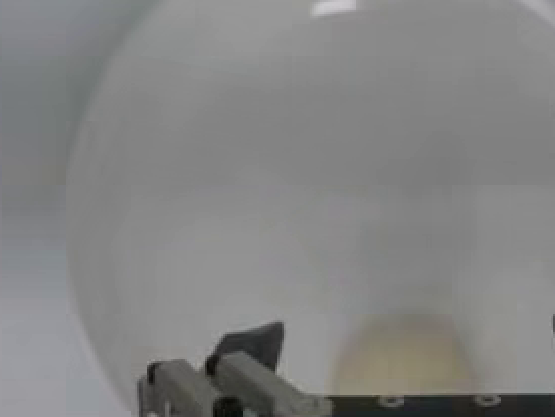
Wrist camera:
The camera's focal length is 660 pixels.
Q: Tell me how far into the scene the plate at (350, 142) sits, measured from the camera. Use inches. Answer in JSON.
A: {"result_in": 14.2}
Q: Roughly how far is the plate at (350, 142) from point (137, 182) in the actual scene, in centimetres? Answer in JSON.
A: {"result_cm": 11.2}
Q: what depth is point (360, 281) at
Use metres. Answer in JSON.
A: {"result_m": 0.368}
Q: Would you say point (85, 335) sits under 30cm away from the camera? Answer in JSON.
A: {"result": false}
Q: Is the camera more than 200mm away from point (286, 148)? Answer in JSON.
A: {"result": true}
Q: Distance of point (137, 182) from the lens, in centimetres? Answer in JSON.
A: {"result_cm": 35.5}
